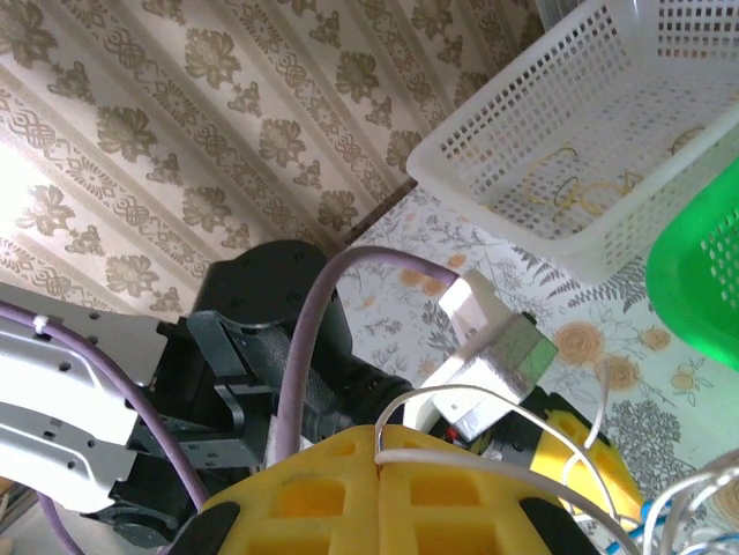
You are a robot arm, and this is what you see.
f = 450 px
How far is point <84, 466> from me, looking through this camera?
0.32 meters

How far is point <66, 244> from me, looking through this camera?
0.58 meters

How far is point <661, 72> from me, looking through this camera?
0.51 meters

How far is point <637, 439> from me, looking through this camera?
0.31 meters

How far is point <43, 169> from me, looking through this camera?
0.53 meters

